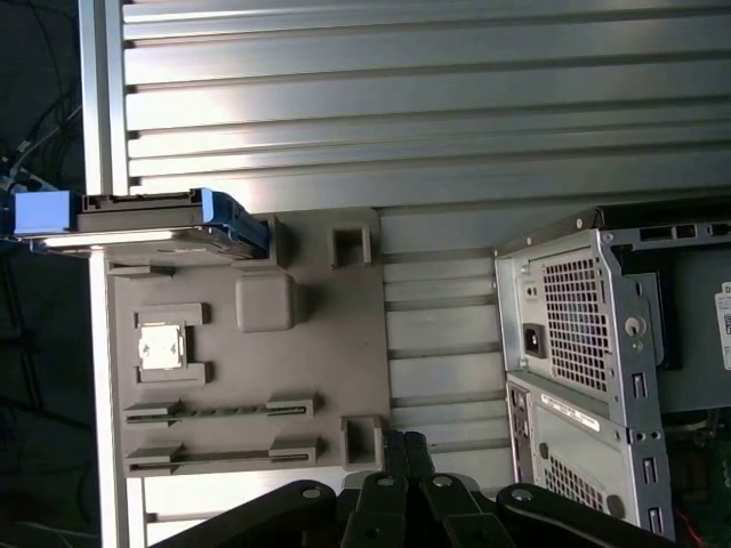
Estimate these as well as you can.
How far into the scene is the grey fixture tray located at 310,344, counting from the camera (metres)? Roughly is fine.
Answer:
Around 0.36 metres.
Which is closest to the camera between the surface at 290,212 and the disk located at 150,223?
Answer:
The disk located at 150,223 is closest.
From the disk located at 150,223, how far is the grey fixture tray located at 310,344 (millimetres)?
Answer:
Straight line: 175 millimetres.
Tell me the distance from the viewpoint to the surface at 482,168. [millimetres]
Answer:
378 millimetres or so.
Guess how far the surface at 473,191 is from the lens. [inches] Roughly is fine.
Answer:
Approximately 15 inches.
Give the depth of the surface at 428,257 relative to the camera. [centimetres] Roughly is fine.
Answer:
37 centimetres or so.
